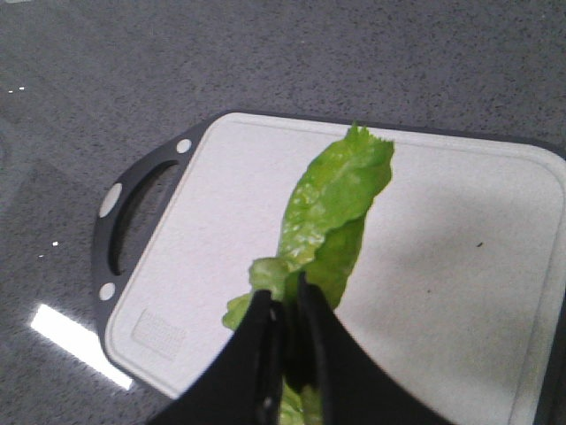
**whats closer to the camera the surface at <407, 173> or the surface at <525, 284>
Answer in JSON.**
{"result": "surface at <525, 284>"}

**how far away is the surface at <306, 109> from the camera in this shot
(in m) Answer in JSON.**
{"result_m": 0.379}

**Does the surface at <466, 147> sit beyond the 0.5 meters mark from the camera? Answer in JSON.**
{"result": false}

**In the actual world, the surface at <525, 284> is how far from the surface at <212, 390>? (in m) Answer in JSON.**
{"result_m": 0.222}

